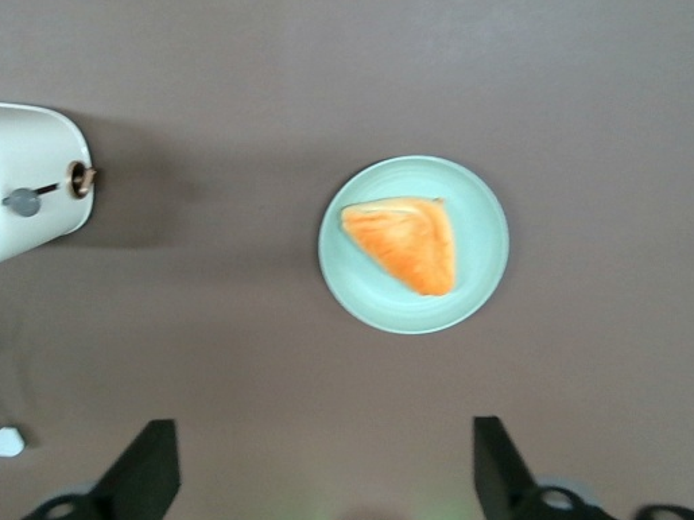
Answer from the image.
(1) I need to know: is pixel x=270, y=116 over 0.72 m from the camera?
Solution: no
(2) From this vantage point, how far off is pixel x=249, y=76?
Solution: around 53 cm
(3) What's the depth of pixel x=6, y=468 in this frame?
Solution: around 70 cm
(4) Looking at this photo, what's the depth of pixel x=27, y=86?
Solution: around 54 cm
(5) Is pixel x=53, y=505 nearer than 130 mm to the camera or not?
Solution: yes
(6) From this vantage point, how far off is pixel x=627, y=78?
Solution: around 51 cm
